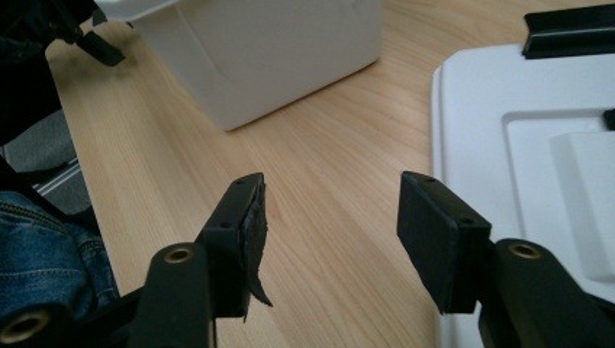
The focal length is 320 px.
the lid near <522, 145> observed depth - 18.3 centimeters.
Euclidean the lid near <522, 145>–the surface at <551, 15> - 9.4 centimeters.
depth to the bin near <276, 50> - 22.1 centimeters.
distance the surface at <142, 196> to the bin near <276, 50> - 16.2 centimeters.
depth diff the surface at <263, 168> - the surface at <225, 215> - 16.8 centimeters.
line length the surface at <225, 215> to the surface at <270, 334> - 13.5 centimeters.
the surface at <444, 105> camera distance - 20.4 centimeters.
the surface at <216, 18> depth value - 18.8 centimeters.
